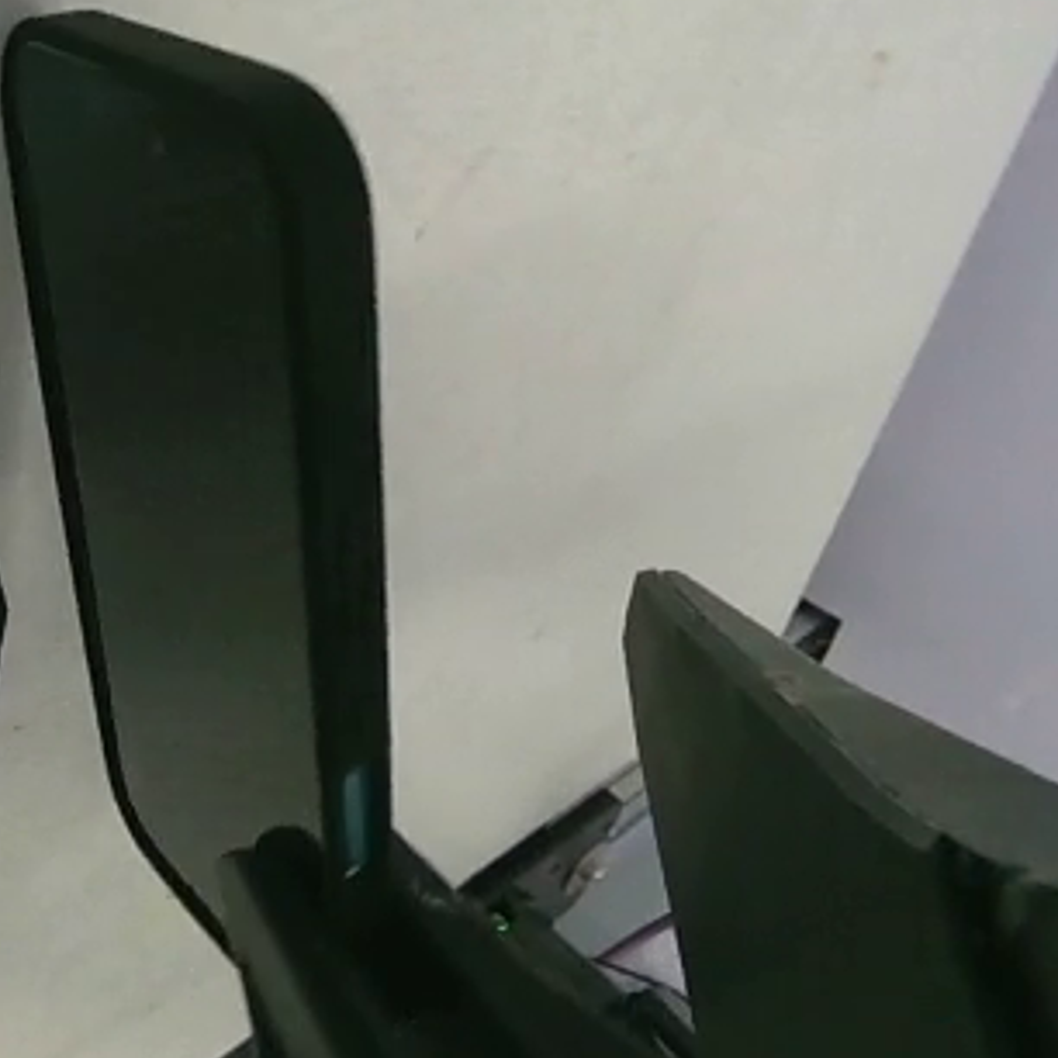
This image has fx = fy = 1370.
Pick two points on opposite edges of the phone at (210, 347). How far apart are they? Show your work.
Real span ≈ 11.0 cm
Endpoints: (169, 36), (274, 824)
Apparent span = √((274 - 169)² + (824 - 36)²) = 795 px
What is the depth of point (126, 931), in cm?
34.4
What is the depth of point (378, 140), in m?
0.259
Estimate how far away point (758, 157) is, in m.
0.386
